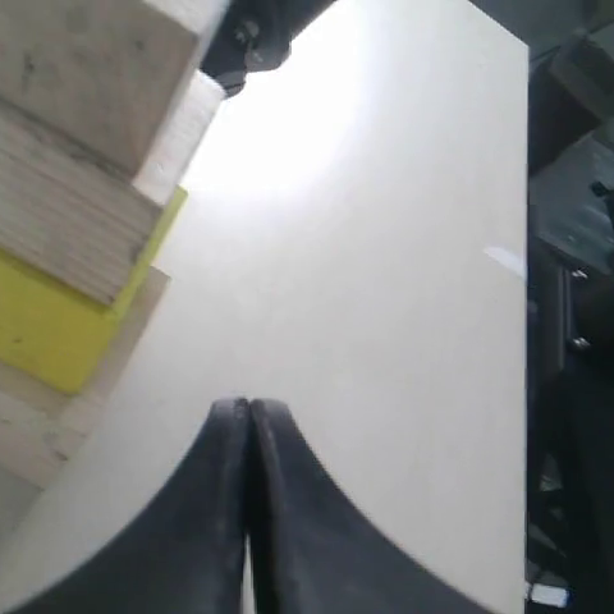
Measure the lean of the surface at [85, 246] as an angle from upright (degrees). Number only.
3
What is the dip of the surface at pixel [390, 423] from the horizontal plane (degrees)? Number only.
0
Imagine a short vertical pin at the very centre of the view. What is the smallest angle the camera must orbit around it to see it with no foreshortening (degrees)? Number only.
47
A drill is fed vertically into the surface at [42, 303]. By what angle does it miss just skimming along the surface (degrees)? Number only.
2
